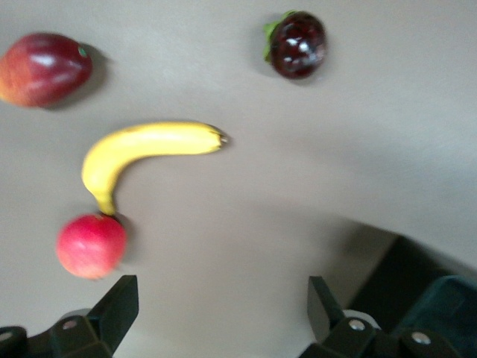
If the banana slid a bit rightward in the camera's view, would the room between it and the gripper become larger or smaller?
smaller
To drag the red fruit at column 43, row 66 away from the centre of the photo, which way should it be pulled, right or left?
left
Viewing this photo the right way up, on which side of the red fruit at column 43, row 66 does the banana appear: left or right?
right
